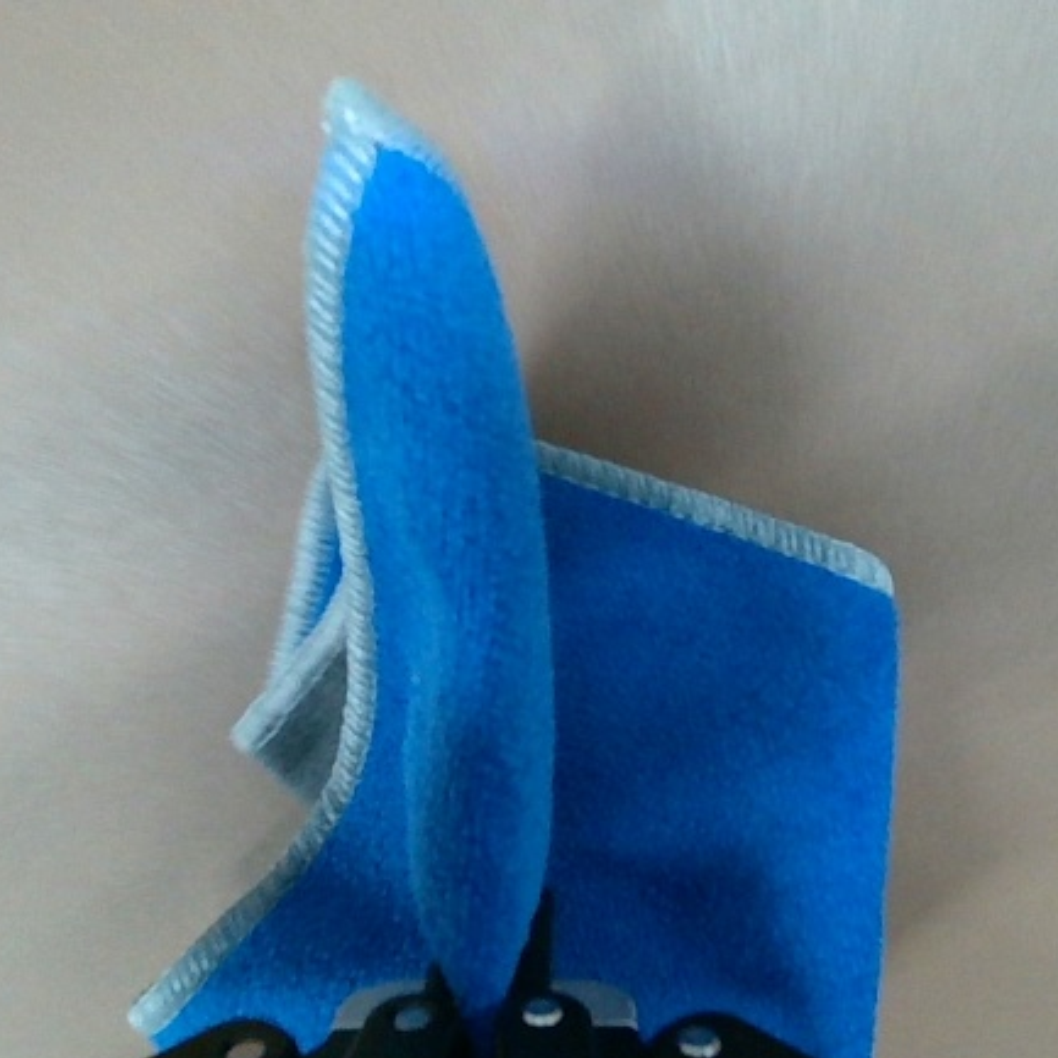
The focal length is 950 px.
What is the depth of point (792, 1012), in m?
0.164
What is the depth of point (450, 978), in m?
0.127
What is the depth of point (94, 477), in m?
0.188
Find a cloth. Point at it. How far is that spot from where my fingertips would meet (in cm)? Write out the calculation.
Where the fingertips would meet: at (502, 934), depth: about 16.4 cm
Cloth: at (577, 678), depth: about 17.4 cm
Forward = object depth - fingertip depth = 17.4 - 16.4 = 1.0 cm
Right of the fingertips: about 1.3 cm
Down from the fingertips: about -4.4 cm
Total distance = sqrt(forward^2 + right^2 + down^2) = sqrt(1.0^2 + 1.3^2 + (-4.4)^2) = 4.7 cm
